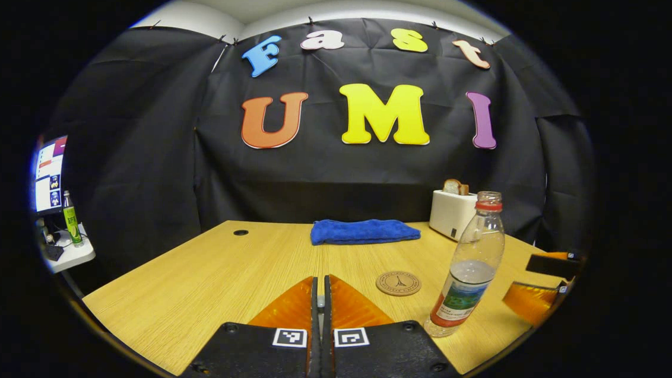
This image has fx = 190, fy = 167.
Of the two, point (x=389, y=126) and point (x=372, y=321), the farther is point (x=389, y=126).
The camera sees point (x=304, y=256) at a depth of 0.433m.
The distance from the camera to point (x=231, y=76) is 0.738m.
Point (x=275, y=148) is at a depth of 0.724m.
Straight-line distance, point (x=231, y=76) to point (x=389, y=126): 0.869m.
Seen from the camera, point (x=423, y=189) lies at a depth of 0.670m.
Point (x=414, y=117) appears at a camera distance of 0.658m.
